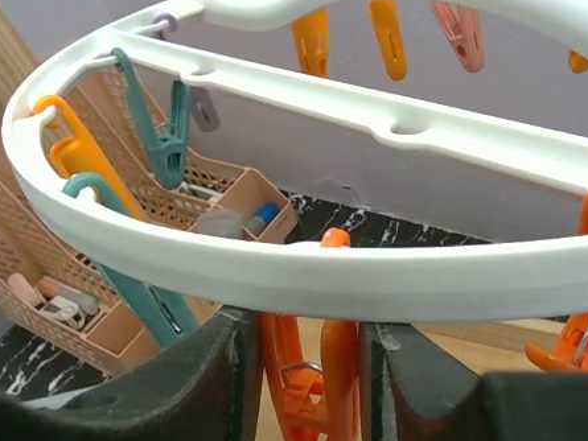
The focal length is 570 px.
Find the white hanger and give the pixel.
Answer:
(439, 281)

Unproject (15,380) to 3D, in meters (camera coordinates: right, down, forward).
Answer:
(-0.365, 0.211, 0.778)

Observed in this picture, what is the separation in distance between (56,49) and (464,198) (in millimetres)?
610

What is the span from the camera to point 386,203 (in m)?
0.822

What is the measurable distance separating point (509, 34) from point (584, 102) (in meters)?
0.106

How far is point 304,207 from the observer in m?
0.886

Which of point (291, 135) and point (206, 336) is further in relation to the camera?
point (291, 135)

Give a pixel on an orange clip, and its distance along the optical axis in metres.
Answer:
[320,384], 0.139 metres

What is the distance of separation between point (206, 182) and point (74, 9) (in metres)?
0.309

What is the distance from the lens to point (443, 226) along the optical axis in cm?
78.1

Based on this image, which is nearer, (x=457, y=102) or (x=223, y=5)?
(x=223, y=5)

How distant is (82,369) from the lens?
0.762 metres

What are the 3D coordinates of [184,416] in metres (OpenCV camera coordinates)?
(-0.013, 0.023, 0.068)

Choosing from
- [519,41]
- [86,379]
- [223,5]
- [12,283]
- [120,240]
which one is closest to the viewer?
[120,240]

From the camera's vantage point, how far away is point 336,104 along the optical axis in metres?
0.174

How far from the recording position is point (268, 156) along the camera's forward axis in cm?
90.5

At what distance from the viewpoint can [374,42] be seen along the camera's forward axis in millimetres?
664

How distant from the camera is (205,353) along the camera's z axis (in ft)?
0.310

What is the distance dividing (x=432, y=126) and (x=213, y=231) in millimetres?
625
